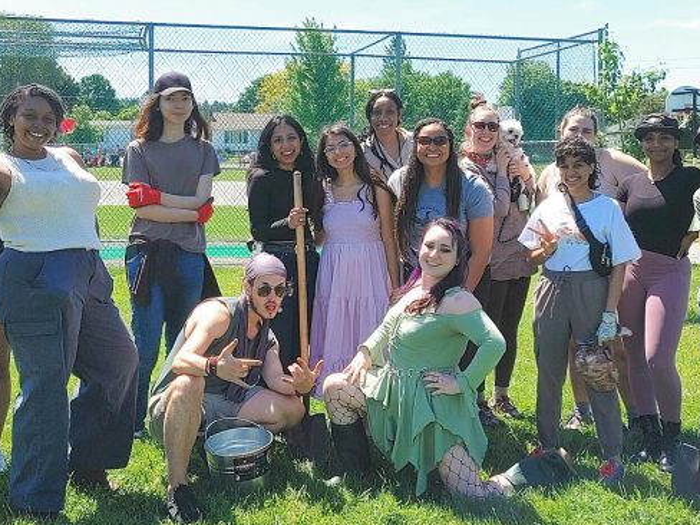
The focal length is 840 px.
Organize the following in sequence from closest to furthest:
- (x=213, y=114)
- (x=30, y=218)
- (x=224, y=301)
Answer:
(x=30, y=218)
(x=224, y=301)
(x=213, y=114)

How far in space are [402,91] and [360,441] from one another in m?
7.94

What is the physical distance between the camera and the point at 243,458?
13.1ft

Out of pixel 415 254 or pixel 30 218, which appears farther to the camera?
pixel 415 254

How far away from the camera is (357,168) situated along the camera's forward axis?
4.78 metres

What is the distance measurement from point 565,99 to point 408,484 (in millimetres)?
9351

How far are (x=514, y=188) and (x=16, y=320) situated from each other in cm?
319

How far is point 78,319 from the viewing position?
12.3 feet

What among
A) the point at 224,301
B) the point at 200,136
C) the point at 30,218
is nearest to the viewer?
the point at 30,218

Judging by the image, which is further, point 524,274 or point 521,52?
point 521,52

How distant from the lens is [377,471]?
4.40m

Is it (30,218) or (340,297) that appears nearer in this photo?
(30,218)

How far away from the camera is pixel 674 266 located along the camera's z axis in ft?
15.4

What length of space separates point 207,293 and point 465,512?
2127 mm

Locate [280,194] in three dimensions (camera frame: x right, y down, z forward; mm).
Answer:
(-402, -392, 4860)

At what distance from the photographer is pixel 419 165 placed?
4726 mm

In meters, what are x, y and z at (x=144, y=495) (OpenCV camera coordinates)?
(-1.02, 1.15, 4.10)

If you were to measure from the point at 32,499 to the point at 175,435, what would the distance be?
69 cm

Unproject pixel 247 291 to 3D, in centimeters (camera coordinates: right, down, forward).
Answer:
(-52, 15, 426)

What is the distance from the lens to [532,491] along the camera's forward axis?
4145 mm

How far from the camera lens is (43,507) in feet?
12.2

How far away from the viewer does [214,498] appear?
4.02 m

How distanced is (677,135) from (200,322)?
275 cm
